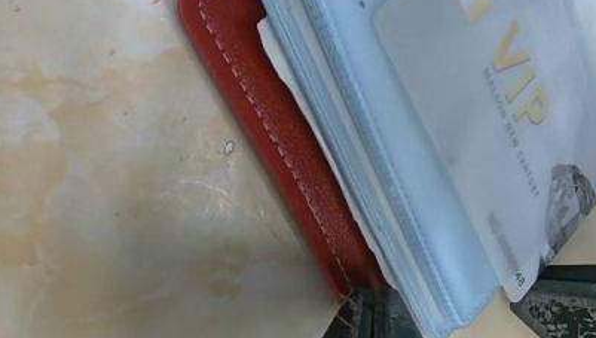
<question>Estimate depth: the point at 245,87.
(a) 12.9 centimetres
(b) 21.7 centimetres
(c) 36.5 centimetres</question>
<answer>a</answer>
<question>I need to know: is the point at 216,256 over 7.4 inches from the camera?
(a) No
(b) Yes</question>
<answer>a</answer>
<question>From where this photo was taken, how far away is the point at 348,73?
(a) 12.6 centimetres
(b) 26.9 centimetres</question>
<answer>a</answer>
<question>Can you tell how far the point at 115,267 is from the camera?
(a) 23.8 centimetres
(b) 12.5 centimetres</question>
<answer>b</answer>
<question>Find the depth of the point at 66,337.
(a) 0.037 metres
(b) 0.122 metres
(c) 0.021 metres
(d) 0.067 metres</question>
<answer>b</answer>
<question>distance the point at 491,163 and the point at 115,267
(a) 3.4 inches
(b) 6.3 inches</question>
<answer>a</answer>
